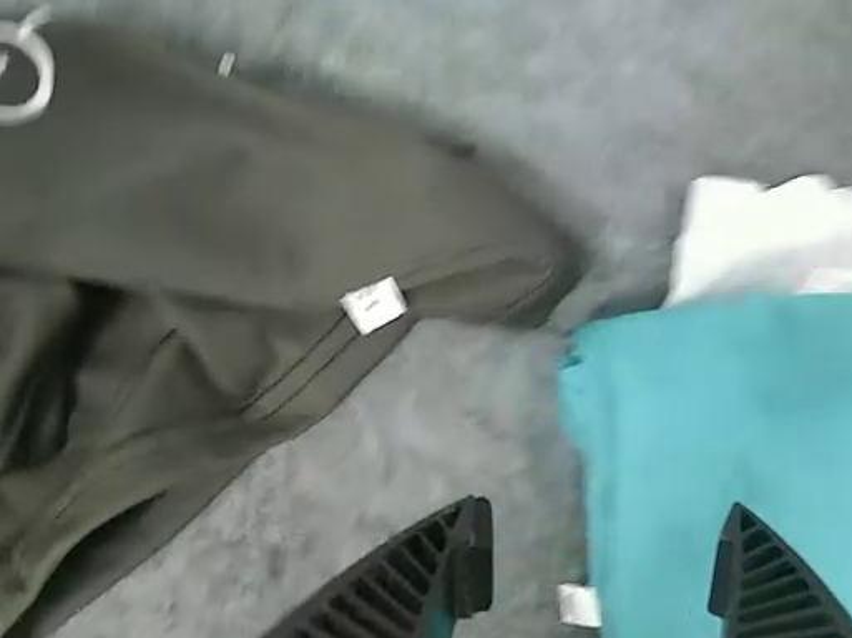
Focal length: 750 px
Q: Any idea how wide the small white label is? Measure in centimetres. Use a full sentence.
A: Side to side, the width of the small white label is about 1.8 centimetres.
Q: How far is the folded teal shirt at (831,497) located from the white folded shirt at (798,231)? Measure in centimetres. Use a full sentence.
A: The distance from the folded teal shirt at (831,497) to the white folded shirt at (798,231) is 8.7 centimetres.
